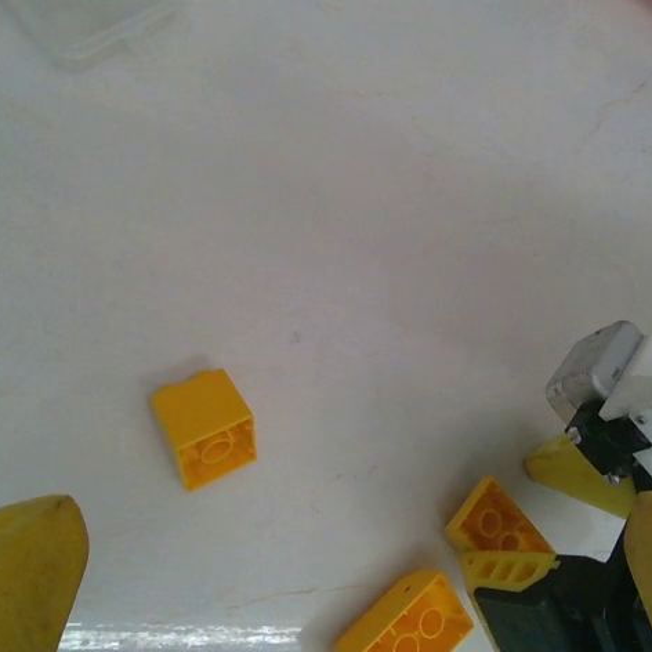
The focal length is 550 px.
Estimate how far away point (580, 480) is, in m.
0.271
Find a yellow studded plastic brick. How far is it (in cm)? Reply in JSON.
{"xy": [202, 413], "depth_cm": 20.8}
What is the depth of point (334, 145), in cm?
27.6
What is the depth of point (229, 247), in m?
0.246
